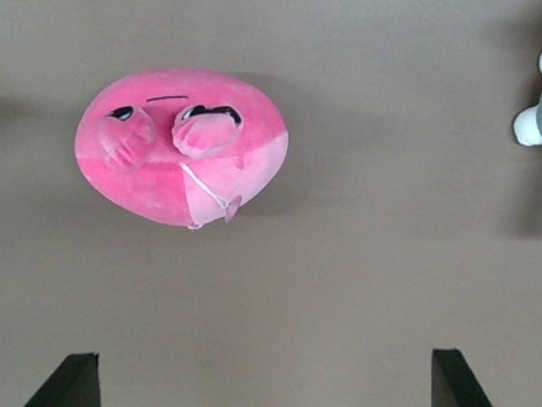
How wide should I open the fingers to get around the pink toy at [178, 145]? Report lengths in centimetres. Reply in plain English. The true width of the pink toy at [178, 145] is 17.0 centimetres.
